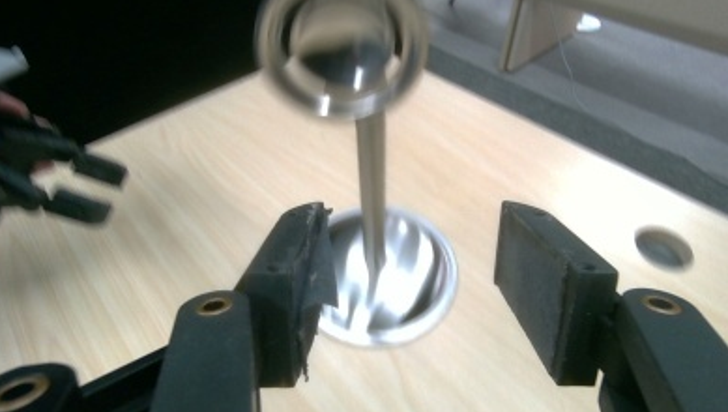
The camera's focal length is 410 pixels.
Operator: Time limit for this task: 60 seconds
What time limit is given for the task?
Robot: 60 seconds
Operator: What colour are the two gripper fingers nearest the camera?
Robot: Black
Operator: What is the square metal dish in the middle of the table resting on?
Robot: The dish is round, not square; it's on the tabletop.
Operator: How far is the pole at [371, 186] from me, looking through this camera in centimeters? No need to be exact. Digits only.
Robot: 28
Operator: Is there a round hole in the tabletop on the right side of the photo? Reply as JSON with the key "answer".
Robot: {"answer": "yes"}
